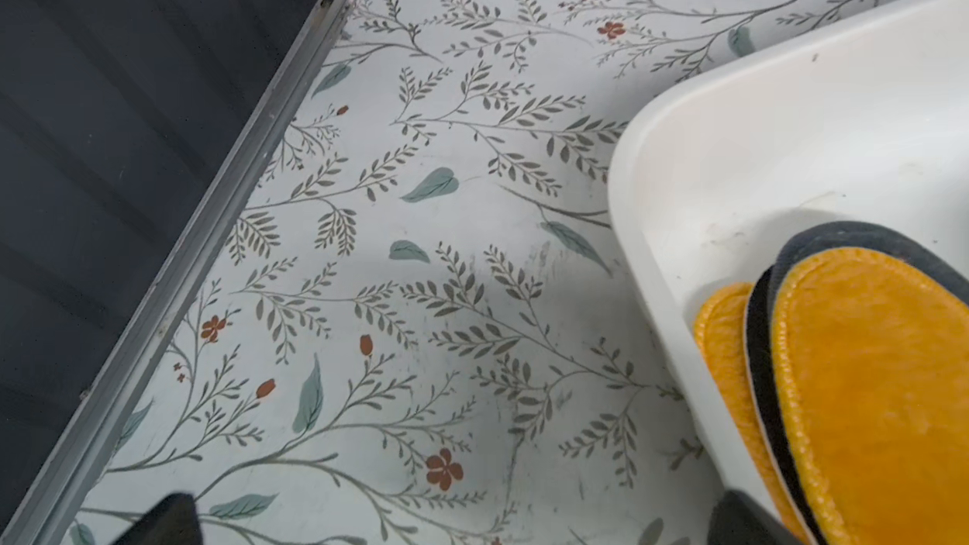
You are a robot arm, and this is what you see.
| end effector centering move for the storage box at (x=835, y=105) | right: 151 mm and up: 35 mm |
| forward reach from fingertips to the storage box at (x=835, y=105) | 140 mm |
